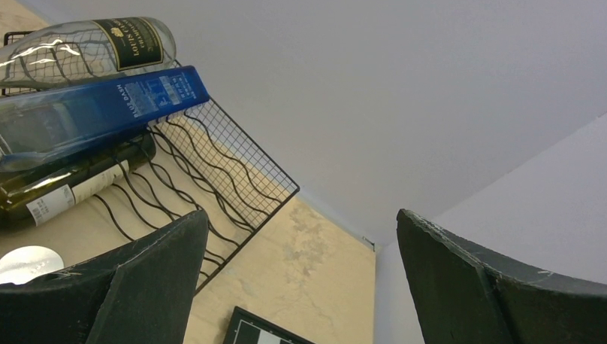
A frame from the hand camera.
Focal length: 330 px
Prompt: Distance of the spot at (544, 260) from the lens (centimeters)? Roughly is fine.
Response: 49 centimeters

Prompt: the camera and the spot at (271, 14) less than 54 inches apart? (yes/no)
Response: yes

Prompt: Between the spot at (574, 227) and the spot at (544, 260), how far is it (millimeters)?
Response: 67 millimeters

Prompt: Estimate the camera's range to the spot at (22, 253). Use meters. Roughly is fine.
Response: 0.19 meters

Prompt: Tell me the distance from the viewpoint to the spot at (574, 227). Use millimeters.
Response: 488 millimeters

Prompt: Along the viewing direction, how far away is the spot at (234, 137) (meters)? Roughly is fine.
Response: 0.72 meters

